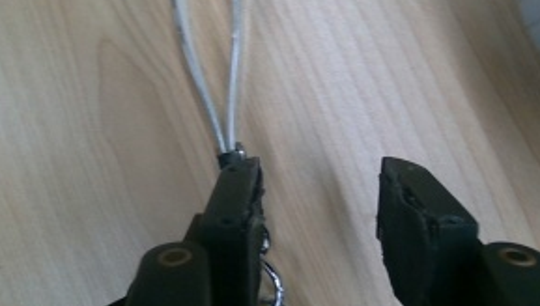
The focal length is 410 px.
Q: Say the depth of pixel (387, 168).
A) 4 cm B) 16 cm C) 10 cm D) 6 cm
A: C)
Q: Is pixel (471, 258) further away from the camera than pixel (337, 194)?
A) No B) Yes
A: A)
Q: How far off is pixel (348, 174) from whoever took this picture?
A) 7 cm B) 14 cm
A: B)
Q: What's the camera's distance to pixel (460, 180)?
A) 7 cm B) 14 cm
A: B)
Q: Please report the distance between the lens and pixel (55, 299).
A) 14 cm B) 10 cm
A: A)
